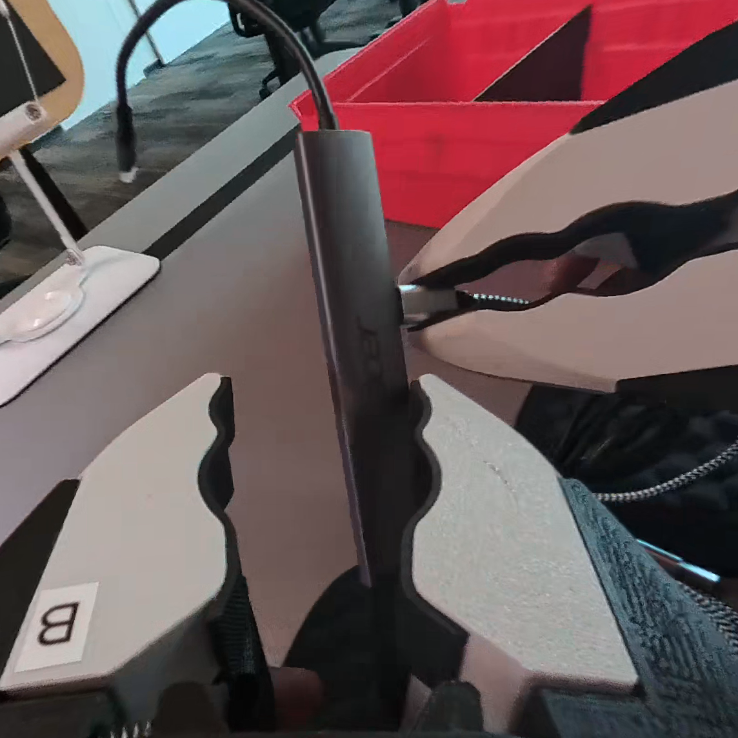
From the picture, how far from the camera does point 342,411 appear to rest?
0.424ft

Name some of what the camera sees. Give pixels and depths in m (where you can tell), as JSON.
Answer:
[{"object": "red bin", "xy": [542, 80], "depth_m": 0.441}, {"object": "slim dark grey hub", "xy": [344, 268], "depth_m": 0.137}, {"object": "dark table", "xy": [106, 436]}, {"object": "white stand", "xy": [53, 322], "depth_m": 0.500}]

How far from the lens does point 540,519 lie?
0.084 m

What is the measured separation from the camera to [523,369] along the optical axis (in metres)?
0.140

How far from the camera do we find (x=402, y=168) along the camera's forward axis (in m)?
0.414

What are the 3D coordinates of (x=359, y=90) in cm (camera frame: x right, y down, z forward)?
(-1.4, -24.2, 48.9)

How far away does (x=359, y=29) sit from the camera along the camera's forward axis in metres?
3.632

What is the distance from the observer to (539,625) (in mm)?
66

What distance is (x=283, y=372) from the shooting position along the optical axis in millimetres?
369

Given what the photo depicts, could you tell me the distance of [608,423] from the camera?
255mm

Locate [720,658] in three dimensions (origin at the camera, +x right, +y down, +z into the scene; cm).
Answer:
(4.2, 3.6, 6.4)
